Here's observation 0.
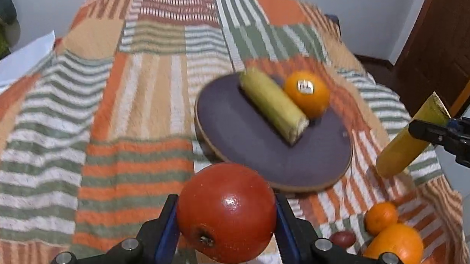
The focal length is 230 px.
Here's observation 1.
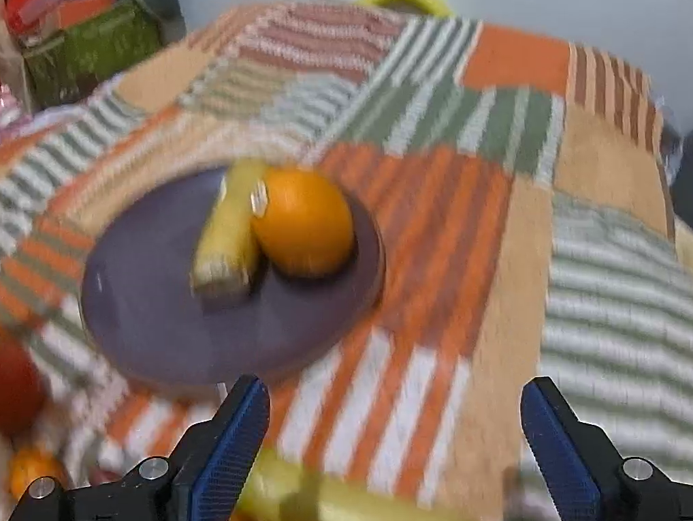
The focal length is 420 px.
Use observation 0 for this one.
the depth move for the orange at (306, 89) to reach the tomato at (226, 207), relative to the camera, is closer
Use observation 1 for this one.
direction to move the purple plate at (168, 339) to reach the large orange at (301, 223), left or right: right
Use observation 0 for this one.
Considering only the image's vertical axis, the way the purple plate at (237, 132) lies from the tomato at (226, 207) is up.
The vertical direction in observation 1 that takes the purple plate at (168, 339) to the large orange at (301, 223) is up.
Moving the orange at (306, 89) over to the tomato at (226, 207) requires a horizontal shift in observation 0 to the left.
